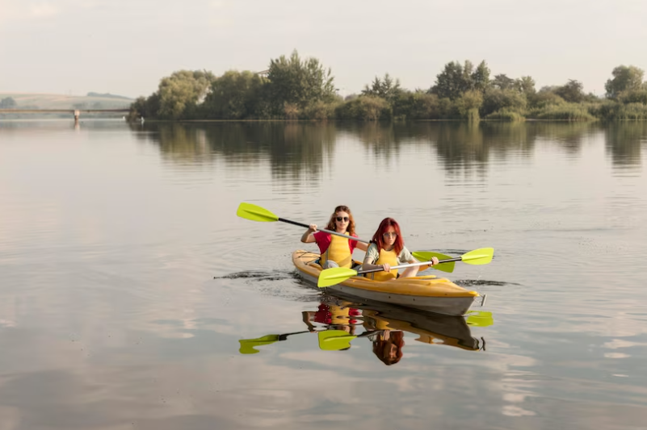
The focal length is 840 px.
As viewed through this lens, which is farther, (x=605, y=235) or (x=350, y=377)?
(x=605, y=235)

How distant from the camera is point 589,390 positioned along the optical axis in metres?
7.81

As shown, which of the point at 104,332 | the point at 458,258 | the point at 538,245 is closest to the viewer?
the point at 104,332

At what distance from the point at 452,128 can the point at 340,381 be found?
70.3 metres

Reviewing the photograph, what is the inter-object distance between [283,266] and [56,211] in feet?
31.7

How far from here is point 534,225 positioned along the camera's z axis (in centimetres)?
1846

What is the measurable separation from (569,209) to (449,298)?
441 inches

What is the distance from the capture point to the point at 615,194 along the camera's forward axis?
24.1 meters

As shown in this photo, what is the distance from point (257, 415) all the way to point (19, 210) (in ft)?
54.5

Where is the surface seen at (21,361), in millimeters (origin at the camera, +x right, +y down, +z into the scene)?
(-3313, 1605, 9341)

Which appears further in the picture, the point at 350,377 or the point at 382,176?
the point at 382,176

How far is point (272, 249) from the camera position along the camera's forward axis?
54.1 feet

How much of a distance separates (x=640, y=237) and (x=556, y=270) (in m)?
3.91

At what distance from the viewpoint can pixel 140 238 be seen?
1775 centimetres

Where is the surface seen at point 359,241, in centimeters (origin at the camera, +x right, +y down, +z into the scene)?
(57, 42, 1326)

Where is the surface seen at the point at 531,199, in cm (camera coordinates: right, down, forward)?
(574, -42, 2308)

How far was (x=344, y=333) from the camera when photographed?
34.0ft

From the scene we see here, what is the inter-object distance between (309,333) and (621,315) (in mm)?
3948

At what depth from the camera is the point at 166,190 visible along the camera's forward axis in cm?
2706

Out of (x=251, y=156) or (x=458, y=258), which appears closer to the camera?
(x=458, y=258)

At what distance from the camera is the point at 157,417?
7.49m

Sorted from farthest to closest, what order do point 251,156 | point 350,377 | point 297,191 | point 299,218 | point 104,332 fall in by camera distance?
point 251,156
point 297,191
point 299,218
point 104,332
point 350,377

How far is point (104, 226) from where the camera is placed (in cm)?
1960
